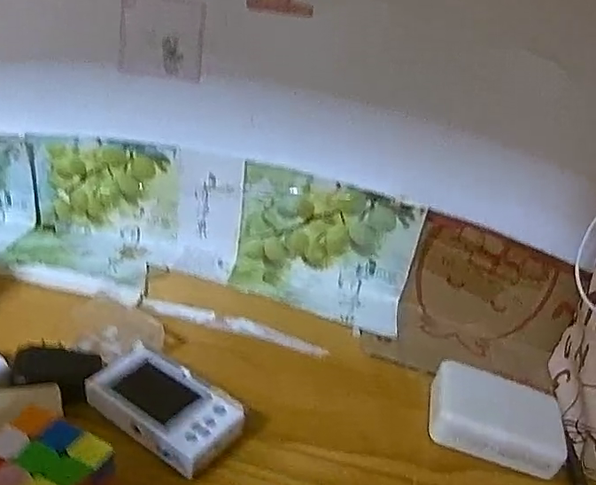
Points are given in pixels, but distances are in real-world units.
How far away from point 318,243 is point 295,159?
0.078 metres

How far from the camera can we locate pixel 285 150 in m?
0.456

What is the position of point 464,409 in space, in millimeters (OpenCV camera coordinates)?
(120, 106, 359)

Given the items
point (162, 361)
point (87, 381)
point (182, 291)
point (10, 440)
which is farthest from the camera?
point (182, 291)

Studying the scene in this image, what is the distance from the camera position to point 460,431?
35.0 cm

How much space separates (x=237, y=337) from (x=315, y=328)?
6.8 cm

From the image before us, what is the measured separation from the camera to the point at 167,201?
0.492 meters

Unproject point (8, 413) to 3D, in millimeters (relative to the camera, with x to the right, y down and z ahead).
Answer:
(-167, 96, 274)

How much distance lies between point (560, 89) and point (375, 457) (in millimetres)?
314

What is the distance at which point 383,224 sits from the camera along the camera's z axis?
0.465m

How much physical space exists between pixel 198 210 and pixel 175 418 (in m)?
0.235

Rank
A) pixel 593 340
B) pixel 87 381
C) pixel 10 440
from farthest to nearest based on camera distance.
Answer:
pixel 593 340 → pixel 87 381 → pixel 10 440

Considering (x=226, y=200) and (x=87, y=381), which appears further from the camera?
(x=226, y=200)

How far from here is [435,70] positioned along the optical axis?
40.8 centimetres

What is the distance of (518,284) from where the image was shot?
470 millimetres

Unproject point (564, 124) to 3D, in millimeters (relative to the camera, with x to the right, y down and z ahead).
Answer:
(220, -107, 403)

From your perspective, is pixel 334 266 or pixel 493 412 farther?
pixel 334 266

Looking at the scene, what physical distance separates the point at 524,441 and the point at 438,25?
0.988ft

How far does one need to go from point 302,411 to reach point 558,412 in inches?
8.09

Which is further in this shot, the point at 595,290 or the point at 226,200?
the point at 226,200

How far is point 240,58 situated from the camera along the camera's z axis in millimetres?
427

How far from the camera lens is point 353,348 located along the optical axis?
436mm

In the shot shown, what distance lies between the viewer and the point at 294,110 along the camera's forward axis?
1.445 feet
